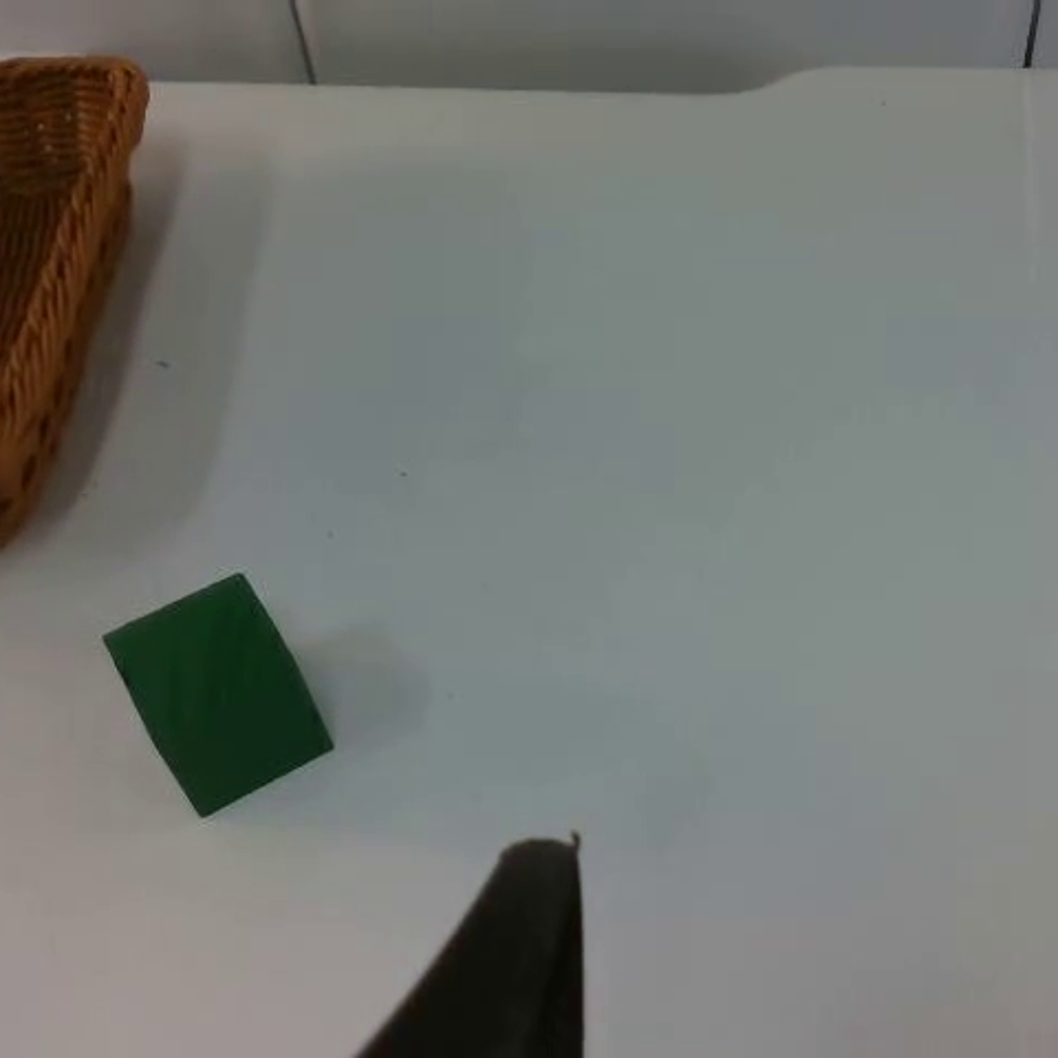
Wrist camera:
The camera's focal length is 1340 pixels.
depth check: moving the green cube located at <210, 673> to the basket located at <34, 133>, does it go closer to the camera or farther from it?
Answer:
farther
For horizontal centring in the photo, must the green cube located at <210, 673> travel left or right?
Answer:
right
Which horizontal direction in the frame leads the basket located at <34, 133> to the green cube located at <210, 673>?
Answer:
right
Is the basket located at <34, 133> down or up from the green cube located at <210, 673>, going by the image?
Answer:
up
